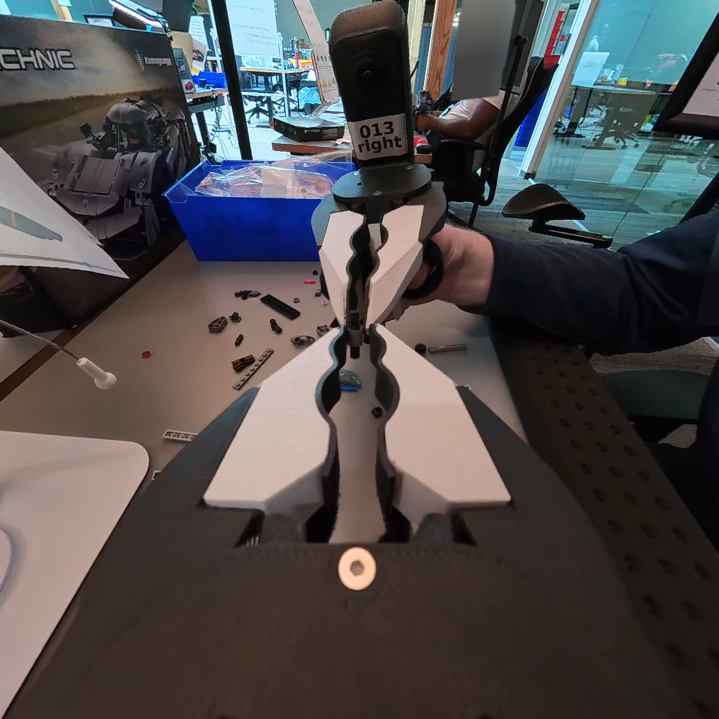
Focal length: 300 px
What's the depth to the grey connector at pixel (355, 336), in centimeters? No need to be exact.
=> 15 cm, roughly.
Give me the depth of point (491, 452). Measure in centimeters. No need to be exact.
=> It's about 7 cm away.
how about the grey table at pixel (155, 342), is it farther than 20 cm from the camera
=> yes
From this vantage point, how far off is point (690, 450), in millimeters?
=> Around 319 mm.
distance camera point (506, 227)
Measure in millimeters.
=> Depth: 2492 mm.
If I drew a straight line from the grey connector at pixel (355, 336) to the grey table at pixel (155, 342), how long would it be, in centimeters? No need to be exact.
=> 31 cm
